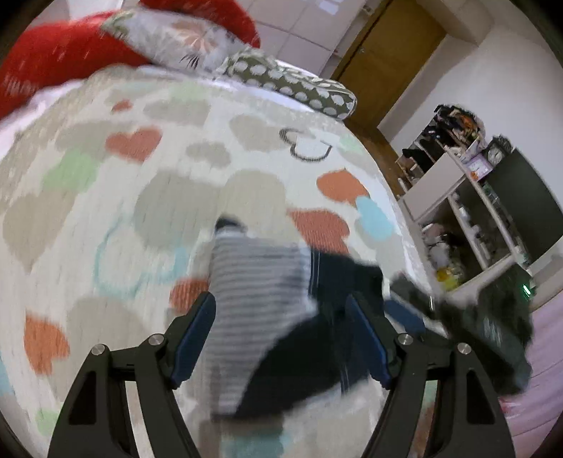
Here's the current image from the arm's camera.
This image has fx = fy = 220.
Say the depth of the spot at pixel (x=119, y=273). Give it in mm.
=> 154 millimetres
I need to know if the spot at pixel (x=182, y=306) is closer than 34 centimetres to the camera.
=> yes
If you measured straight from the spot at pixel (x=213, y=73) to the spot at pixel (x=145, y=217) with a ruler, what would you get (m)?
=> 0.527 metres
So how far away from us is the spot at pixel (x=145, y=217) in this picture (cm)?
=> 19.6 centimetres
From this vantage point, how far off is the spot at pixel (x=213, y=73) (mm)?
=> 493 millimetres
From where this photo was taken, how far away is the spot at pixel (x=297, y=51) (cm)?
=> 146.3 centimetres
